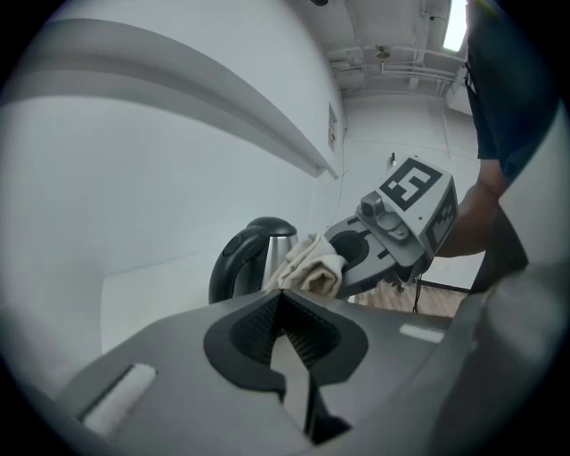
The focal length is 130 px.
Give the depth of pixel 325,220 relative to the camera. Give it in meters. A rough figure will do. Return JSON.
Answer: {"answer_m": 1.82}
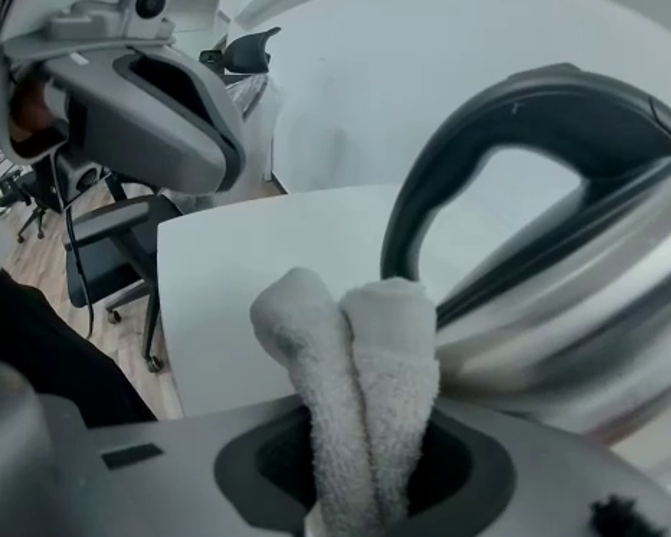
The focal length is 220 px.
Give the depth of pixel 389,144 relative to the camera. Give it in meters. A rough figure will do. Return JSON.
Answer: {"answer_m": 0.65}
